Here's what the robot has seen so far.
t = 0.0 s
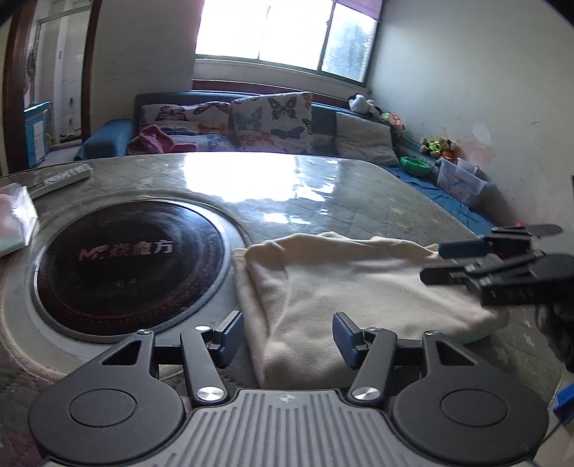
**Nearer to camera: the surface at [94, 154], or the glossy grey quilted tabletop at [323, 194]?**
the glossy grey quilted tabletop at [323, 194]

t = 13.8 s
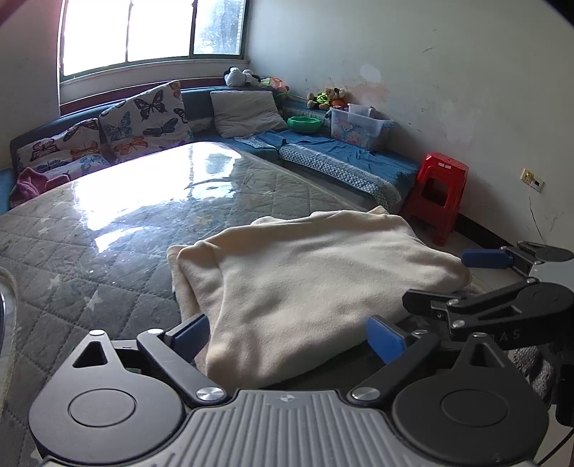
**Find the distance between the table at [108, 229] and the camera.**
29 centimeters

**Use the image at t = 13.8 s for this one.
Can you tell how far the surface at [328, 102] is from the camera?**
199 centimeters

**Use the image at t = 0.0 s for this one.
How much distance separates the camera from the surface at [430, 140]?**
217 centimeters

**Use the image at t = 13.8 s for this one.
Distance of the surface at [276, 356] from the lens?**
16 centimeters

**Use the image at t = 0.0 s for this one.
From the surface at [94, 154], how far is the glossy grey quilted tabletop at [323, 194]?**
109 centimeters

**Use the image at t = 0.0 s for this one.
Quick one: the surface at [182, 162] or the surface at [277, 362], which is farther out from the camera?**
the surface at [182, 162]

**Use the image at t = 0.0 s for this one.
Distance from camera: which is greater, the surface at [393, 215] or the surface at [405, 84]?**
the surface at [405, 84]

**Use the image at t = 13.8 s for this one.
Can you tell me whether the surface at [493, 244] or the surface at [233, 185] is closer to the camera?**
the surface at [233, 185]

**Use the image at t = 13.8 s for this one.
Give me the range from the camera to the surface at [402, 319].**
21 centimeters

